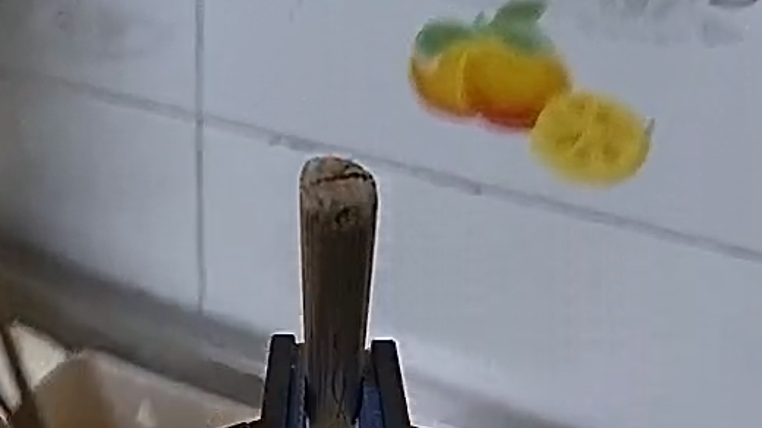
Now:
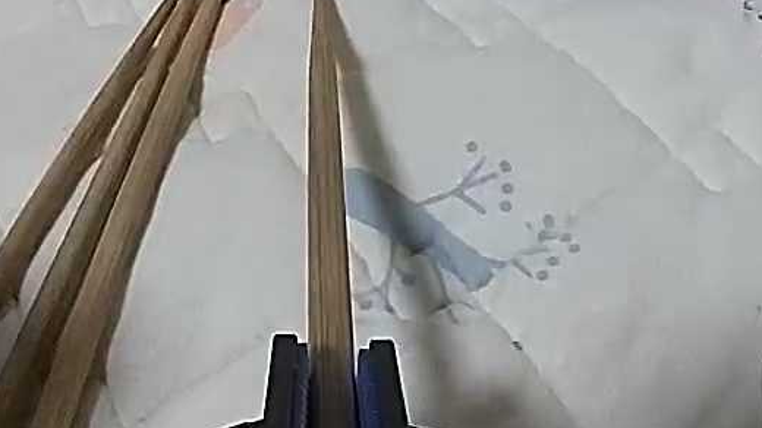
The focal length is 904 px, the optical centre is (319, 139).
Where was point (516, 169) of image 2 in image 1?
out of view
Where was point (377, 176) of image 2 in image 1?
out of view
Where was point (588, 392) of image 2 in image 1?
out of view
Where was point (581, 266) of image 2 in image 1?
out of view
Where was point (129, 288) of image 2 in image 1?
out of view
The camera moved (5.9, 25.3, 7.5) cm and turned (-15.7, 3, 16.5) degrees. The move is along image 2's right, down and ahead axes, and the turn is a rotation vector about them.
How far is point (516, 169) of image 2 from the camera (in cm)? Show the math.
In image 1: out of view, so can't triangulate
Estimated depth ~ 21.2 cm
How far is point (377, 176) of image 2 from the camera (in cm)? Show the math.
In image 1: out of view, so can't triangulate
Estimated depth ~ 21.8 cm
